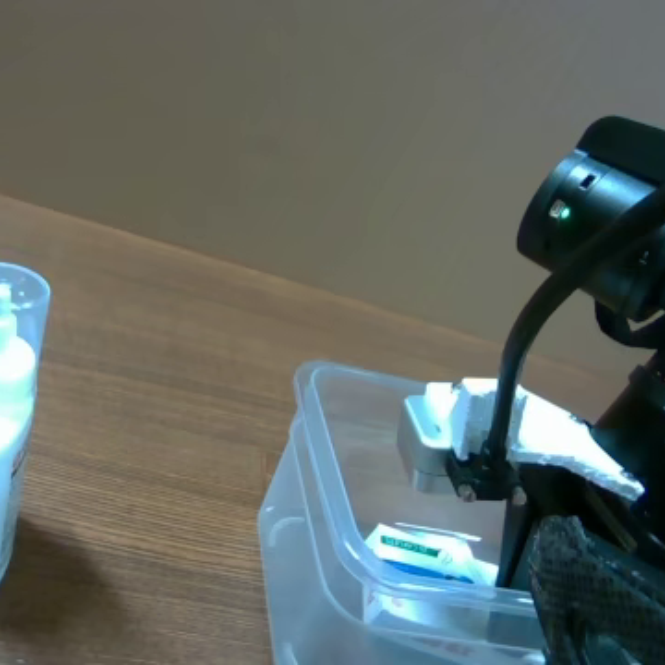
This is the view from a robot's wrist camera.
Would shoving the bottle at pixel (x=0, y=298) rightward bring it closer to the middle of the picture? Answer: yes
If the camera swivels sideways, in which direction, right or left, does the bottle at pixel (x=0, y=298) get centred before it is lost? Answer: left
